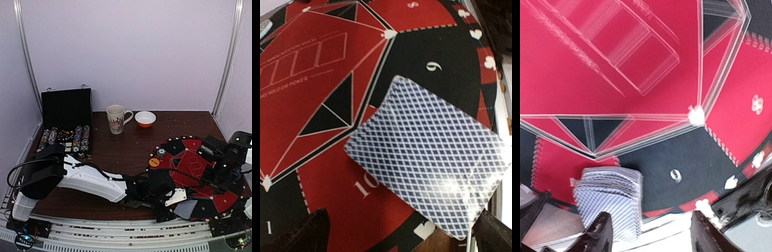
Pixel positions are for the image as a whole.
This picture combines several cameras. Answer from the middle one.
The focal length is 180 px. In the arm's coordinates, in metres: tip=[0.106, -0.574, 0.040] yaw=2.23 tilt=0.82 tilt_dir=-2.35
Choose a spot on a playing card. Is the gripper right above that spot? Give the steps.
Playing card: at (431, 157)
Where the gripper would land: (405, 217)
Gap right in the picture ≈ 0.018 m
Gap up in the picture ≈ 0.037 m
Picture right, in the arm's axes = (cos(yaw), sin(yaw)) = (cos(2.23), sin(2.23)) = (-0.612, 0.790)
Picture up, in the arm's axes = (-sin(yaw), cos(yaw)) = (-0.790, -0.612)
Move = gap right * picture right + gap up * picture up = 0.018 * (-0.612, 0.790) + 0.037 * (-0.790, -0.612) = (-0.040, -0.008) m
New position = tip + move = (0.106, -0.574) + (-0.040, -0.008) = (0.066, -0.582) m
Distance to move = sqrt((-0.040)^2 + (-0.008)^2) = 0.041 m
Lined up (within 0.02 m)? 0.041 >= 0.02, so no
